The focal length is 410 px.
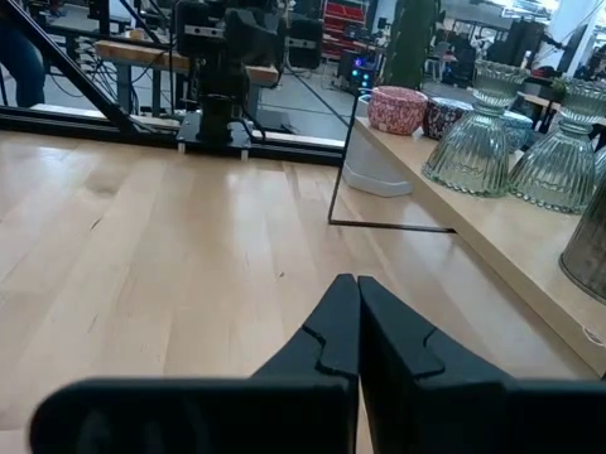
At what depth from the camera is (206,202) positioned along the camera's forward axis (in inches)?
21.74

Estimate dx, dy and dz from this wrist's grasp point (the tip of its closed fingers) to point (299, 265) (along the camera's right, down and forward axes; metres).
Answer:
(-0.018, 0.024, 0.339)

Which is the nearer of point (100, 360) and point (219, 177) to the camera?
point (100, 360)

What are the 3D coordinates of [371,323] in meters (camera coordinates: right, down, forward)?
(0.014, 0.019, 0.081)

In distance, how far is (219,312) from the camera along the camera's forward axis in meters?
0.359

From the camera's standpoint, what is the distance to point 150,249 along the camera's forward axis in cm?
42.9

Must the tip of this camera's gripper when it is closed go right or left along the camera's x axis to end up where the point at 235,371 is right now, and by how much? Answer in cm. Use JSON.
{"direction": "left", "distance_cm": 6.4}

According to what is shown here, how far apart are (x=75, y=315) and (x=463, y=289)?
1.265 ft

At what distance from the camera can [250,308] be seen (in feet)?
1.218

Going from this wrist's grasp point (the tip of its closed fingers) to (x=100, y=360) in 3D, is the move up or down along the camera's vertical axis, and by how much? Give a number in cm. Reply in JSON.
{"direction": "down", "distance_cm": 7.6}

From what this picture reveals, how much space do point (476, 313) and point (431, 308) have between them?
50mm

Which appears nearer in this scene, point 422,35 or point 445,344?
point 445,344

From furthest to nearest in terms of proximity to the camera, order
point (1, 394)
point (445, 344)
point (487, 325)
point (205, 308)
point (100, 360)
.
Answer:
point (487, 325) → point (205, 308) → point (100, 360) → point (1, 394) → point (445, 344)

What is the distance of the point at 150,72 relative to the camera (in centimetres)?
184.3

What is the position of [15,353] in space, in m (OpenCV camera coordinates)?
(-0.198, 0.088, 0.287)

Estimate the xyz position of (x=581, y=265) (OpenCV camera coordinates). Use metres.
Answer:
(0.142, 0.020, 0.201)

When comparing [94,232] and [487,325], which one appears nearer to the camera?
[487,325]

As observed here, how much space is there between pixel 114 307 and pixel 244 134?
48.5 cm

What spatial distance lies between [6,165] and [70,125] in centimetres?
15.6

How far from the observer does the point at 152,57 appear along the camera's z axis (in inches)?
68.85

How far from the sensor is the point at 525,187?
314 mm

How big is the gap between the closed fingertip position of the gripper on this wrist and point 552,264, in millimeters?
162

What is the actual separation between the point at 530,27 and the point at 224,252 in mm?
4722

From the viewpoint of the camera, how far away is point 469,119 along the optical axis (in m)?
0.308

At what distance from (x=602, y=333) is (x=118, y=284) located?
0.357m

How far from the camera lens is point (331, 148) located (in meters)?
0.814

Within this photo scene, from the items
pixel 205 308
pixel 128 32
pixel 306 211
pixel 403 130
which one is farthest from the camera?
pixel 128 32
